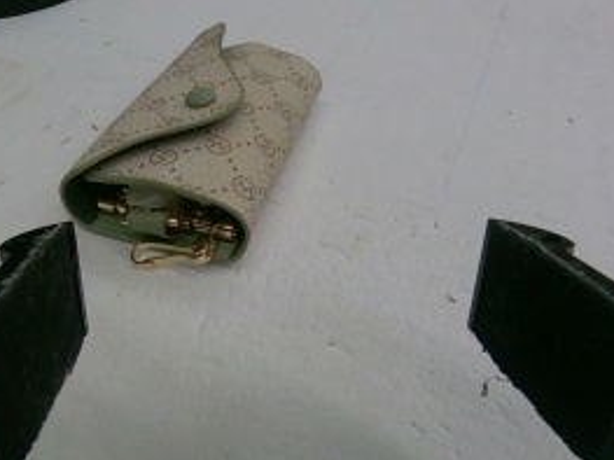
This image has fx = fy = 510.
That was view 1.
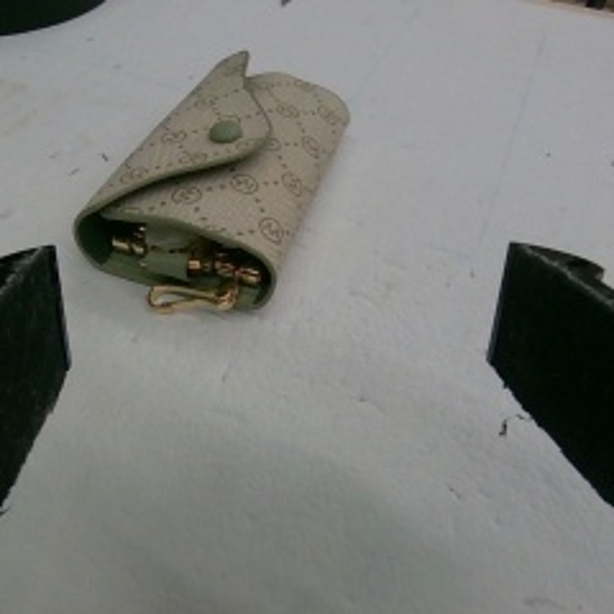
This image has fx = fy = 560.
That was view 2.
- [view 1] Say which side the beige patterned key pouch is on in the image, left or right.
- Left.
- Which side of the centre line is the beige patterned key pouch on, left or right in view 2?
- Left.
